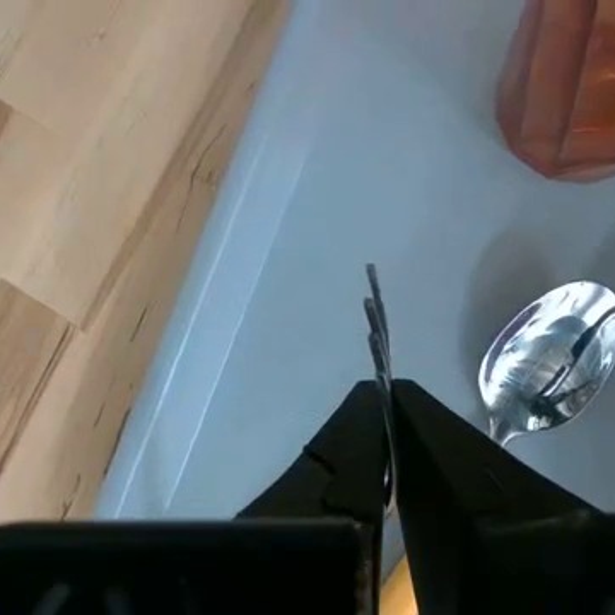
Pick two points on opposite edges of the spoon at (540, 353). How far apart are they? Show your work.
Actual size ~ 4.2 cm
Edge pixels: (510, 323), (588, 401)
Apparent size = sqrt((588 - 510)**2 + (401 - 323)**2) = 110 px
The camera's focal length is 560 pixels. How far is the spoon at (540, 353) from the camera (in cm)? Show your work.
Depth = focal length * actual size / apparent size = 560 * 4.2 / 110 = 21.4 cm
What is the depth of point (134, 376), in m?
0.22
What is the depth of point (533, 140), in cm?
20.3
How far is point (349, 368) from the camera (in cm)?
21.6
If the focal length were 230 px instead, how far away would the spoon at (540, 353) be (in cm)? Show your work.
Depth = focal length * actual size / apparent size = 230 * 4.2 / 110 = 8.8 cm
